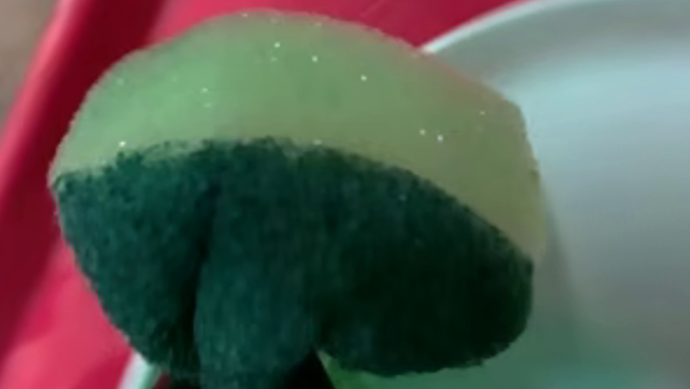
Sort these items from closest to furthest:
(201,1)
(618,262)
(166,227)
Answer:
(166,227), (201,1), (618,262)

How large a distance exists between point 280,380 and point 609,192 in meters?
0.085

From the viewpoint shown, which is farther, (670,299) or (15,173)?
(670,299)

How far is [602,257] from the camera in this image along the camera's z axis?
146mm

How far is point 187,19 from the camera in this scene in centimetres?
12.7

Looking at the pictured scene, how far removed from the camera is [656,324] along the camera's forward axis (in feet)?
0.498

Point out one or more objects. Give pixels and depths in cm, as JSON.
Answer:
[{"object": "green sponge", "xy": [294, 215], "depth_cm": 7.8}]

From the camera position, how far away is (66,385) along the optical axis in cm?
13.7

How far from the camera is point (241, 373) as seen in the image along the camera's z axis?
7.8 cm

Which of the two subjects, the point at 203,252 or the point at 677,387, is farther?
the point at 677,387

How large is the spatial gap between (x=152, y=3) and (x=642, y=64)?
3.39 inches

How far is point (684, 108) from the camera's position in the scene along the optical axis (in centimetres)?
14.1

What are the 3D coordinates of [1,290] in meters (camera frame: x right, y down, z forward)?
(-0.062, 0.017, 0.131)

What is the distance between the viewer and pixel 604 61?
136 mm

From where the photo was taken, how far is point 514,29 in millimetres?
134

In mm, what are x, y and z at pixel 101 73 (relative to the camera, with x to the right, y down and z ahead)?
(-42, -21, 126)

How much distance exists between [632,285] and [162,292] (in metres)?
0.101
